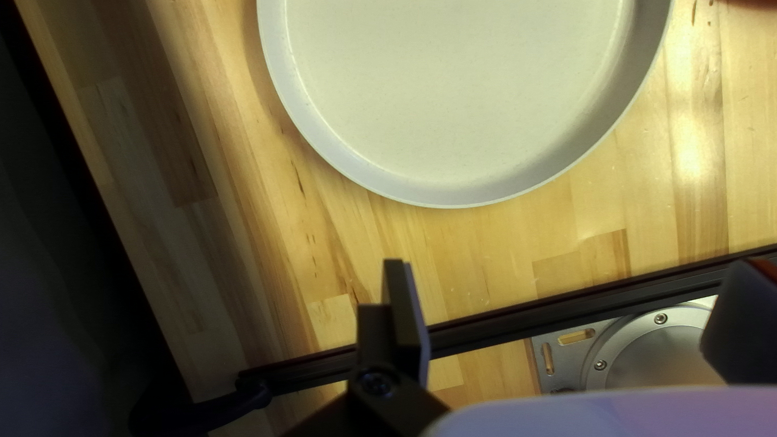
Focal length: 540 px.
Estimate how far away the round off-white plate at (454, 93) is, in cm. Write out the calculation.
True size ≈ 22.3 cm
Edge pixels: (282, 101), (631, 101)
Apparent size = 631 − 282 = 349 px
Depth = focal length × true size ÷ apparent size = 540 × 22.3 ÷ 349 = 34.5 cm
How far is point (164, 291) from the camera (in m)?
0.42
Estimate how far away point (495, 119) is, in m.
0.37
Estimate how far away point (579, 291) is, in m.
0.41
